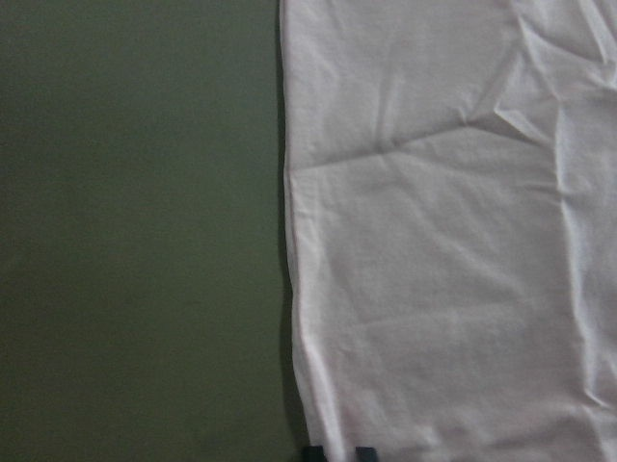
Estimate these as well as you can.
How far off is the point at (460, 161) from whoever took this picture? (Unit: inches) 6.8
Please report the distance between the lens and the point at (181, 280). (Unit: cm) 16.0
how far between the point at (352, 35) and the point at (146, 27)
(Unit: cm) 7.8
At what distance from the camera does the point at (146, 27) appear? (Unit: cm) 16.8
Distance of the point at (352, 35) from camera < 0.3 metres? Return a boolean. True
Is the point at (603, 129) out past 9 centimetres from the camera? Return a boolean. True
